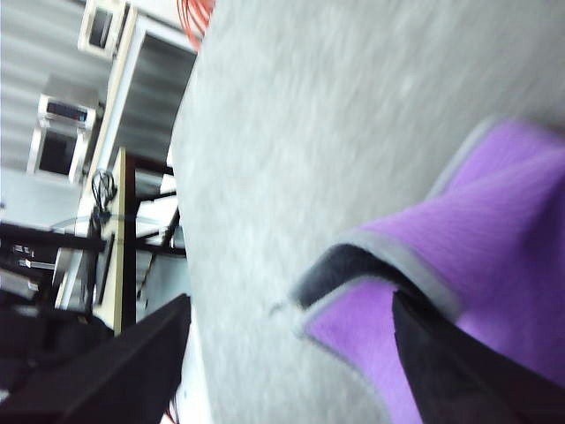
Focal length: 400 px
> Point (435,69) or point (299,224), which one's closer?
point (435,69)
> camera to point (406,282) distance pls
Measure in cm.
11.5 cm
> How much distance separates the camera from point (464,371)? Measure in cm.
8.2 cm
> Which is nearest the camera out of point (371,18) and point (393,336)?
point (393,336)
